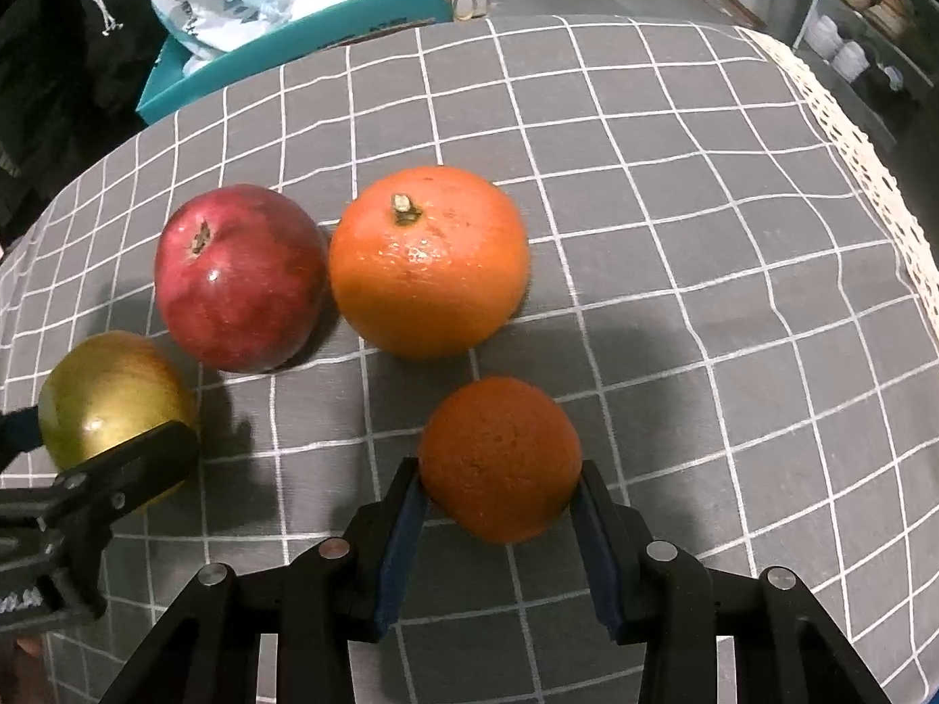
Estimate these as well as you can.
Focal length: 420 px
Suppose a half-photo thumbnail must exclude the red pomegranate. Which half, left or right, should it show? Right
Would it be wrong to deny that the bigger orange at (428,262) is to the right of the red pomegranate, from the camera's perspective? Yes
